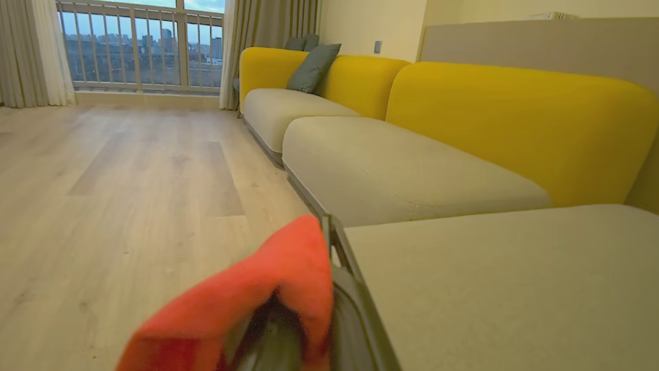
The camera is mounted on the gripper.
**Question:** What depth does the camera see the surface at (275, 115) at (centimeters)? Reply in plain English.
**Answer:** The range from the camera to the surface at (275, 115) is 197.4 cm.

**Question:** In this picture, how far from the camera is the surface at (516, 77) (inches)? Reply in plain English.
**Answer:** The surface at (516, 77) appears at a camera distance of 49.3 in.

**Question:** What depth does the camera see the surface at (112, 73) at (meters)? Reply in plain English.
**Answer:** The camera is separated from the surface at (112, 73) by 3.520 m.

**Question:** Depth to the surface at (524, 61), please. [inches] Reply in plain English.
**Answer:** The range from the camera to the surface at (524, 61) is 58.2 in.

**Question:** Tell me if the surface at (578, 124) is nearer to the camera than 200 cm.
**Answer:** yes

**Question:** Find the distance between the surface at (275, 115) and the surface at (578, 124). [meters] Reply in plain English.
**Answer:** The actual distance between the surface at (275, 115) and the surface at (578, 124) is close to 1.447 m.

